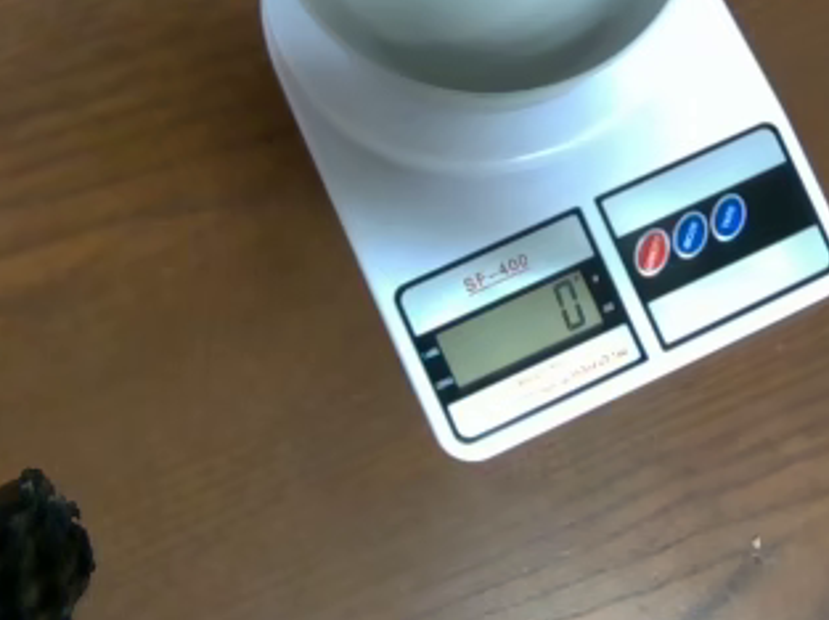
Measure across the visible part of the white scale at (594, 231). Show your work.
Real span ≈ 15.0 cm
Opposite edges: (339, 215), (739, 32)
Span in pixels = √((739 - 339)² + (215 - 32)²) = 440 px
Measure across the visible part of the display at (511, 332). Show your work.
Real span ≈ 5.1 cm
Opposite edges: (449, 361), (591, 295)
Span in pixels = √((591 - 449)² + (361 - 295)²) = 157 px
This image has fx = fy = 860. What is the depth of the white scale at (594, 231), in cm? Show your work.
Depth = focal length · real span / span in pixels = 860 · 15.0 / 440 = 29.3 cm
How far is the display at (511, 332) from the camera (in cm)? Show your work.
Depth = focal length · real span / span in pixels = 860 · 5.1 / 157 = 27.9 cm
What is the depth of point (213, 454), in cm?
28.7
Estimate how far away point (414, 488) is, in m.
0.286
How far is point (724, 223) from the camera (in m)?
0.287
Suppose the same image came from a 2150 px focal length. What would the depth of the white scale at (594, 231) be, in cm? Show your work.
Depth = focal length · real span / span in pixels = 2150 · 15.0 / 440 = 73.3 cm
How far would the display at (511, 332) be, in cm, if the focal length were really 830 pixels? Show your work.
Depth = focal length · real span / span in pixels = 830 · 5.1 / 157 = 27.0 cm
